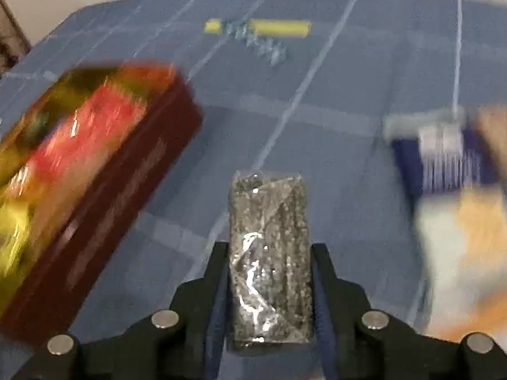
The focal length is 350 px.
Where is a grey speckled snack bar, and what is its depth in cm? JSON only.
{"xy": [269, 256], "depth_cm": 10.9}
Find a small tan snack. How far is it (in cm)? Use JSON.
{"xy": [505, 136], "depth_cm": 17.7}
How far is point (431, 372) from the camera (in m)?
0.063
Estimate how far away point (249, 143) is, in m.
0.256
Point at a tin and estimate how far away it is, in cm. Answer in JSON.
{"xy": [104, 210], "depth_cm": 20.8}
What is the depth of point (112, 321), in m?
0.184
